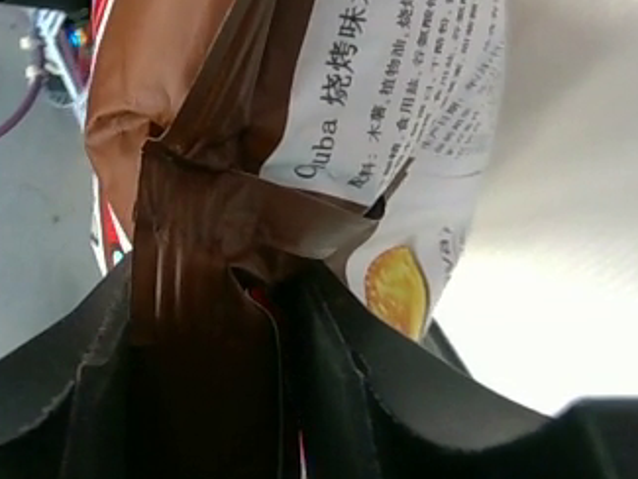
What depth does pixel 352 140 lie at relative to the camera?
119 millimetres

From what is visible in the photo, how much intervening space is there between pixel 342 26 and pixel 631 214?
0.181 metres

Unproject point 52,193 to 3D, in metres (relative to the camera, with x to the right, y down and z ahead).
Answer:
(-0.186, -0.032, 0.518)

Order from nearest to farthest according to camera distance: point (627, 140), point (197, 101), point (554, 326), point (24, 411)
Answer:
point (24, 411)
point (197, 101)
point (627, 140)
point (554, 326)

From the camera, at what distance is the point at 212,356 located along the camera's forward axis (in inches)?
4.34

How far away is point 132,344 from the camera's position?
0.096m

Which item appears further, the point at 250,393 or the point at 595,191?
the point at 595,191

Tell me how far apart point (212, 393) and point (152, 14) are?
0.180 ft

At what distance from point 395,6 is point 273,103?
2.4cm

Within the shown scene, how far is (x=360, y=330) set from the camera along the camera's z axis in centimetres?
10.3

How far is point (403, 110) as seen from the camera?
123mm

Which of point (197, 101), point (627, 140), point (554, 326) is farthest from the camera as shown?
point (554, 326)

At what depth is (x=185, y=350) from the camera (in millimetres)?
109

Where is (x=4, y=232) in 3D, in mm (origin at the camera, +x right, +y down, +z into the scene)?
(-241, -5, 570)

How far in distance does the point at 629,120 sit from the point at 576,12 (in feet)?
0.135

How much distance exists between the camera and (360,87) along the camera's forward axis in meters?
0.115

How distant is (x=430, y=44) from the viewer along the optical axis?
121mm

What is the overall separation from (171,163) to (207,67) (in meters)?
0.014

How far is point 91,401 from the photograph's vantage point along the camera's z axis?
7.9cm

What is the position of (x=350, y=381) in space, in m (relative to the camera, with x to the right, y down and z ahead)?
(0.003, 0.015, 0.088)

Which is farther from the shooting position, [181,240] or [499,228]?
[499,228]

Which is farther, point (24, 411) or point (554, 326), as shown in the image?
point (554, 326)

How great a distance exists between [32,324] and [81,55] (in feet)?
0.660
